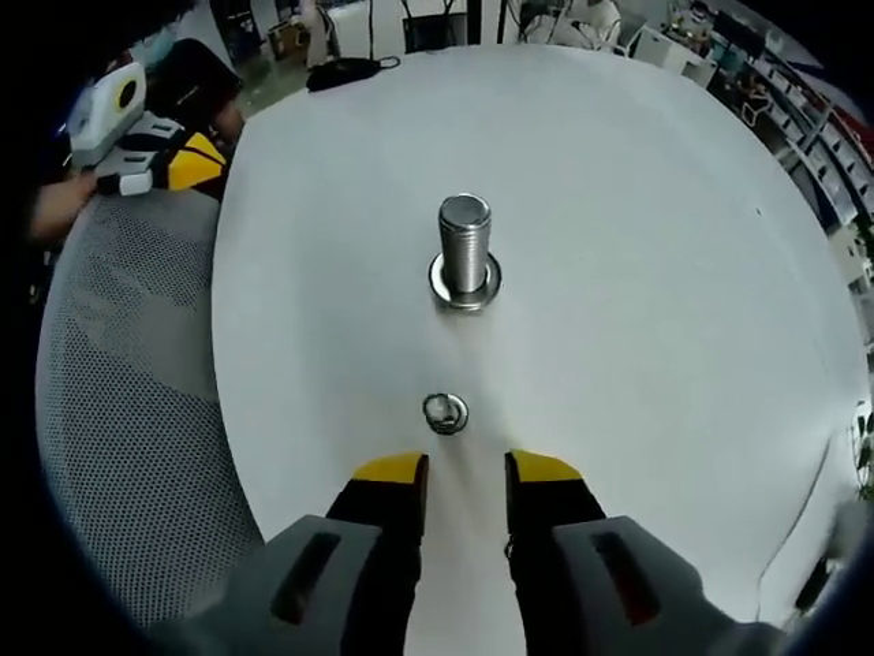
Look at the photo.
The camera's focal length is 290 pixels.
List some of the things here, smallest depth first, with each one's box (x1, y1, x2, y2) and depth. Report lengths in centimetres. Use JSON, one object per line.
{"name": "silver metal bolt", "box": [438, 194, 492, 294], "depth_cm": 9.7}
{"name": "silver metal bolt", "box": [422, 394, 468, 435], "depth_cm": 13.9}

